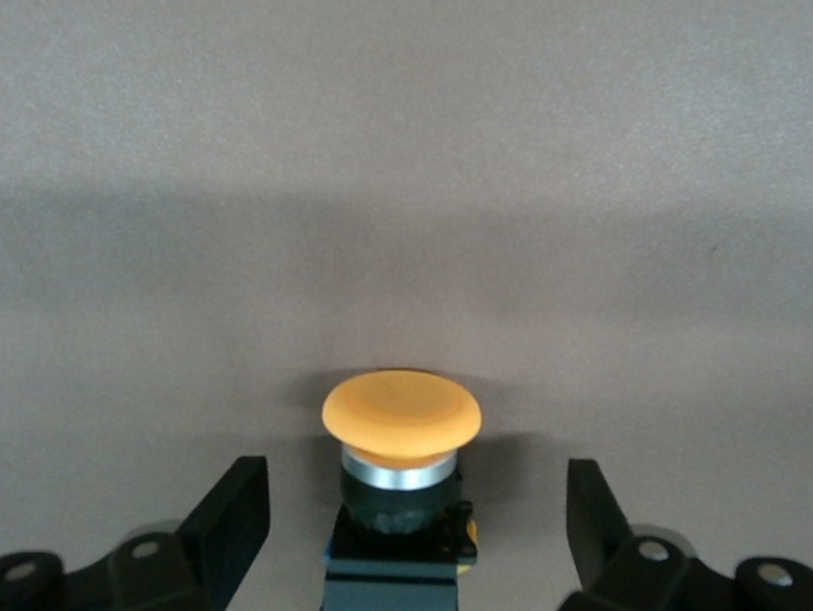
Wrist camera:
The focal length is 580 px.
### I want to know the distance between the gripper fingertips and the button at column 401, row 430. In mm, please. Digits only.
42

